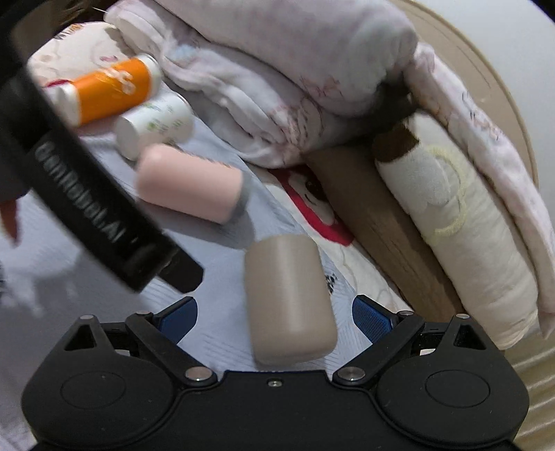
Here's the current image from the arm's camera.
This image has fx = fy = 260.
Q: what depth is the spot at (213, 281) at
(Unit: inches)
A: The spot at (213, 281) sits about 9.7 in away.
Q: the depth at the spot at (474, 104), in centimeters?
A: Its depth is about 28.6 cm.
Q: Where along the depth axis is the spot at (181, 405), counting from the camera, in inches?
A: Roughly 1.8 in.
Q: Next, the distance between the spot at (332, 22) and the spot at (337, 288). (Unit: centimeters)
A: It's about 35.0 cm.
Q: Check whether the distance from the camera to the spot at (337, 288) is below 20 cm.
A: no
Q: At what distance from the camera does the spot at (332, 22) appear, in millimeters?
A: The depth is 229 mm.
